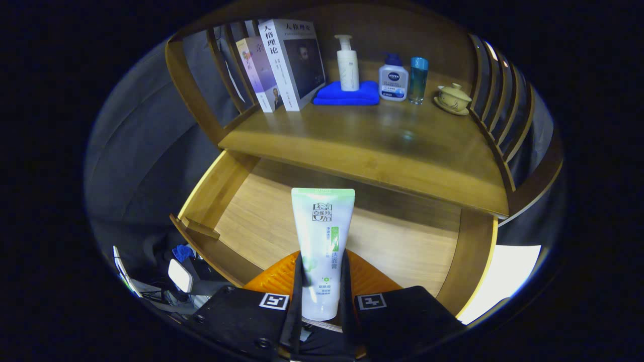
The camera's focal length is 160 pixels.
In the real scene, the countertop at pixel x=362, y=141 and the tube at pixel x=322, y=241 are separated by 7 inches, point to point.
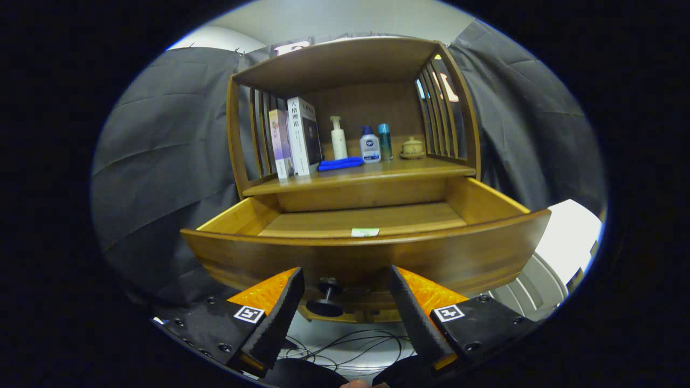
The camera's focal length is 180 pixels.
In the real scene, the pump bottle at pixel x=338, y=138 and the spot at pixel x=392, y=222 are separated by 14 inches, point to point.
